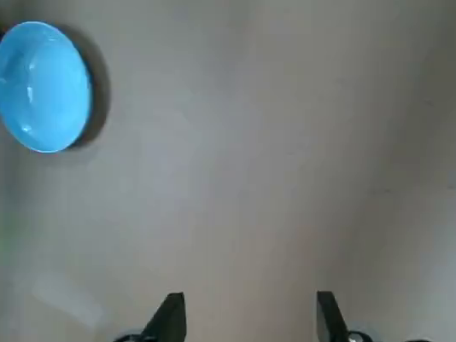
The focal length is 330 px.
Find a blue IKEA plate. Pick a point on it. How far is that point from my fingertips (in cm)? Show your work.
Where the fingertips would meet: pixel (252, 301), depth ≈ 15.6 cm
Blue IKEA plate: pixel (43, 77), depth ≈ 52.9 cm
Forward = object depth - fingertip depth = 52.9 - 15.6 = 37.3 cm
Right of the fingertips ≈ -35.9 cm
Down from the fingertips ≈ -23.0 cm
Straight-line distance = √(forward² + right² + down²) = √(37.3² + (-35.9)² + (-23.0)²) = 56.6 cm
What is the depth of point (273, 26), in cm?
41.3
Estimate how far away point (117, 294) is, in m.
0.574
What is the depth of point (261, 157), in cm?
45.1
